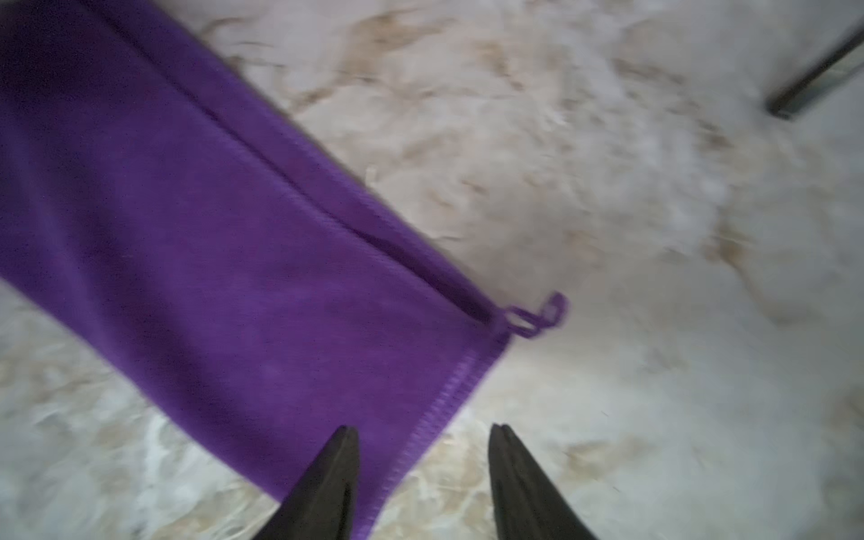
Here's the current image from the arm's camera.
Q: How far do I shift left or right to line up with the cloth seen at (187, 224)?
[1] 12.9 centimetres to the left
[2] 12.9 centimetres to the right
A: 1
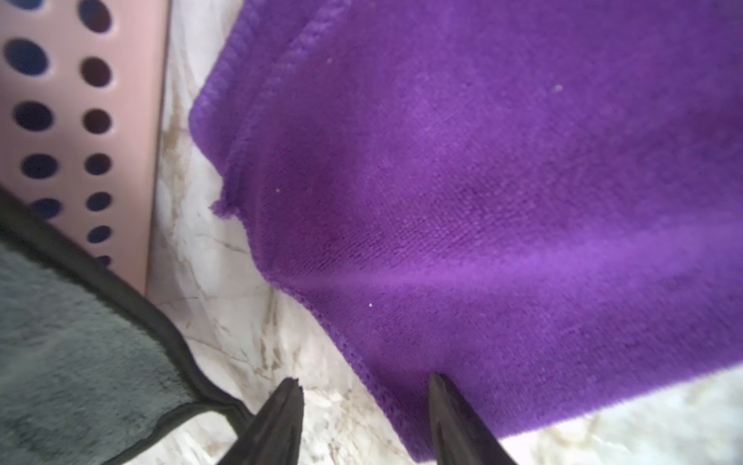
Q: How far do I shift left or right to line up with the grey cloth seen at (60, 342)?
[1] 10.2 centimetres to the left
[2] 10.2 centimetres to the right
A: 1
